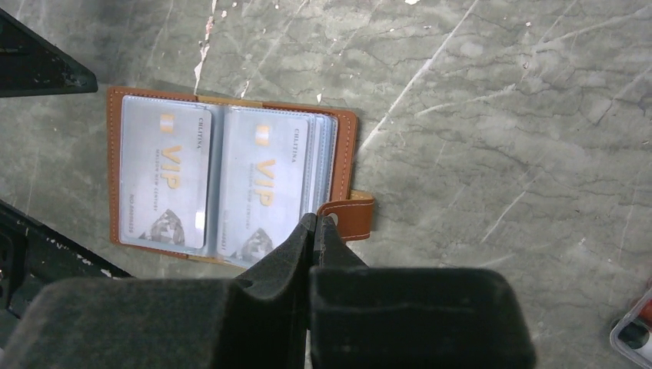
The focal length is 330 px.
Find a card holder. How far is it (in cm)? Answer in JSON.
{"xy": [347, 207], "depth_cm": 17.0}
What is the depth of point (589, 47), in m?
0.14
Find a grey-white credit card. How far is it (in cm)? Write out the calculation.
Pixel: (166, 126)
Edges: (160, 244), (167, 99)
Size in pixels = √((167 - 160)² + (244 - 99)²) = 145 px
Real size ≈ 9.1 cm
Distance = focal length · real size / size in pixels = 330 · 9.1 / 145 = 20.7 cm
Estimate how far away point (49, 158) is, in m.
0.27
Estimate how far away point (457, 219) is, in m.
0.17
